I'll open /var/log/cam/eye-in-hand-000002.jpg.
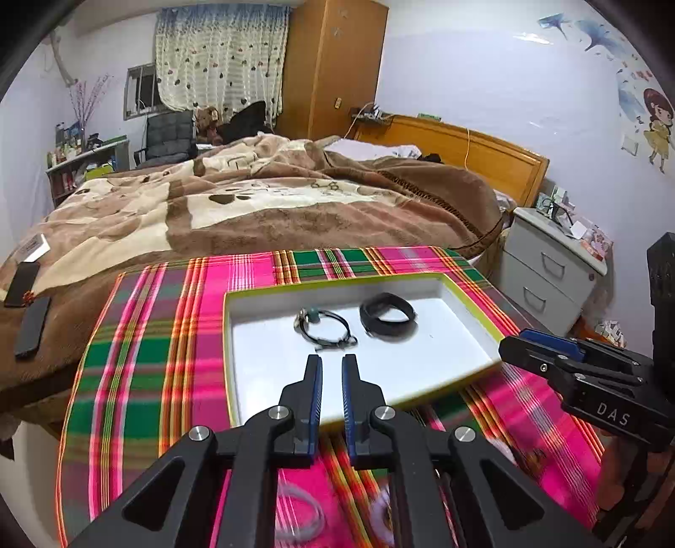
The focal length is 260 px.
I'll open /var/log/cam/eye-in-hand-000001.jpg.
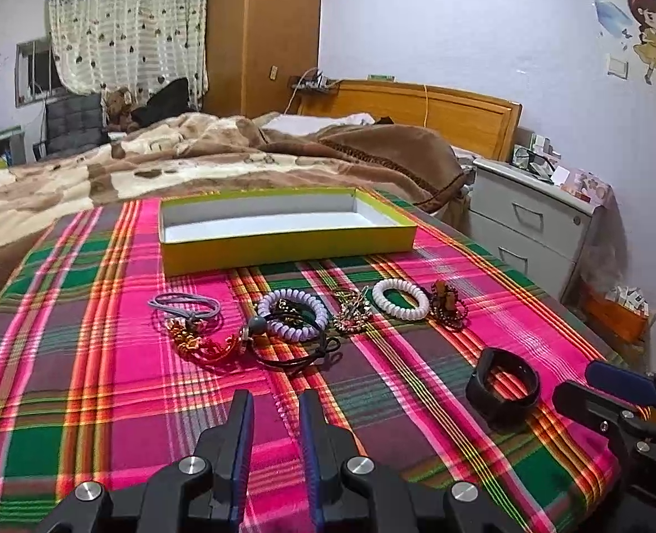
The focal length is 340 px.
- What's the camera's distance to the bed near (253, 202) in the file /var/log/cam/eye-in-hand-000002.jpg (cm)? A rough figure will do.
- 66 centimeters
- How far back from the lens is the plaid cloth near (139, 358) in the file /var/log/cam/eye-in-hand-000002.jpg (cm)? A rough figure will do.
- 20 centimeters
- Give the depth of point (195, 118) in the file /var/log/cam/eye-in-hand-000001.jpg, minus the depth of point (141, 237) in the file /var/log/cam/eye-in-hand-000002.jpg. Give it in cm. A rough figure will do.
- 94 centimeters
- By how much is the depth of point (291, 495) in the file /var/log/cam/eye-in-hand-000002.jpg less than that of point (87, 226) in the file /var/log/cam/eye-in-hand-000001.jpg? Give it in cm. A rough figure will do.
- 25 centimeters
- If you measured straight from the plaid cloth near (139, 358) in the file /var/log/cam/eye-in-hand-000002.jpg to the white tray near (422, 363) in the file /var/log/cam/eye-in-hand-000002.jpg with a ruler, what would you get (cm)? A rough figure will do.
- 29 centimeters
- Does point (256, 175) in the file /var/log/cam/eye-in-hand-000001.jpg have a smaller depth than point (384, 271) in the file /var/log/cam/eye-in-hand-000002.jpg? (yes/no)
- no
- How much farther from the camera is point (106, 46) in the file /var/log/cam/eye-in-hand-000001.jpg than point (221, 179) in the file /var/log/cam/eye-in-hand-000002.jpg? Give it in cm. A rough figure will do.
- 91 centimeters
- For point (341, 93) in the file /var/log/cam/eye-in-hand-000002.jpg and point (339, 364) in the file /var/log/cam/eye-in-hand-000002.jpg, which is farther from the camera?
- point (341, 93) in the file /var/log/cam/eye-in-hand-000002.jpg
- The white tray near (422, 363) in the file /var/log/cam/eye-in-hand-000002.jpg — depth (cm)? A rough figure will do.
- 25 centimeters
